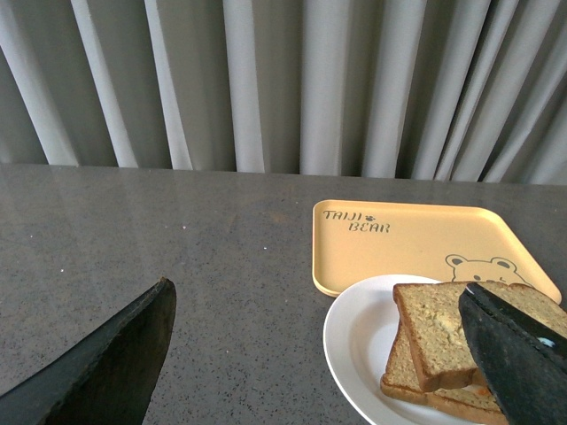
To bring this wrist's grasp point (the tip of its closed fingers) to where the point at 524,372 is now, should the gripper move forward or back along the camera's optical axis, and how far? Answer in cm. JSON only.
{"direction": "back", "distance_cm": 2.5}

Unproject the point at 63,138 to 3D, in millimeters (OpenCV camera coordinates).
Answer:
(-447, -160, 713)

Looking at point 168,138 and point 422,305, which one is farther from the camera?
point 168,138

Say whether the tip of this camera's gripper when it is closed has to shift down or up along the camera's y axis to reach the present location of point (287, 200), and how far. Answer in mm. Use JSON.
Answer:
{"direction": "up", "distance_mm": 51}

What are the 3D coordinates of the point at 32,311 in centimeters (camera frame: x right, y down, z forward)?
(-29.5, 11.1, 41.2)

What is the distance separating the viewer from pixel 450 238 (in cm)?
53.3

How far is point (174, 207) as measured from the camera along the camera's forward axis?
0.617 meters

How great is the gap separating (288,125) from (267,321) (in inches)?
16.82

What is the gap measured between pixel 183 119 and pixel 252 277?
344mm

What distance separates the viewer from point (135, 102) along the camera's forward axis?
0.665 metres

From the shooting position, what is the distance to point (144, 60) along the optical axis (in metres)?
0.632

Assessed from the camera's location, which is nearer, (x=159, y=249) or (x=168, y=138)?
(x=159, y=249)

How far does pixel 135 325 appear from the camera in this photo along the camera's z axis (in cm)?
7.8

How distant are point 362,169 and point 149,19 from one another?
46.7 cm

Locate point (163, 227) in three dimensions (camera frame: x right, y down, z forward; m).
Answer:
(-0.191, 0.017, 0.563)

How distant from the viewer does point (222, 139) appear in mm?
720

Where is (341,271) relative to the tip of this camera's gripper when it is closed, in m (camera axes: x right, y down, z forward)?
(0.069, 0.051, 0.369)

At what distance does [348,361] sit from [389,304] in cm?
9.9

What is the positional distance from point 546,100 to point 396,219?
1.068 ft

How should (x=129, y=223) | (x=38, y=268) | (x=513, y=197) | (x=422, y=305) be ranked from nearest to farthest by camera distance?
(x=422, y=305) < (x=38, y=268) < (x=129, y=223) < (x=513, y=197)

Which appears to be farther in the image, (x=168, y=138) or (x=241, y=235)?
(x=168, y=138)

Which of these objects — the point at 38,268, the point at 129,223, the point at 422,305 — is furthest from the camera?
the point at 129,223

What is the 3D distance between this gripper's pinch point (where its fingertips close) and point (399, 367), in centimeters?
27.9

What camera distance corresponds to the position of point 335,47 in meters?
0.557

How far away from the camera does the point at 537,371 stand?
0.073 m

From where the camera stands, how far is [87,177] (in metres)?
0.720

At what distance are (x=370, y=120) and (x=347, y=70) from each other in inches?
4.46
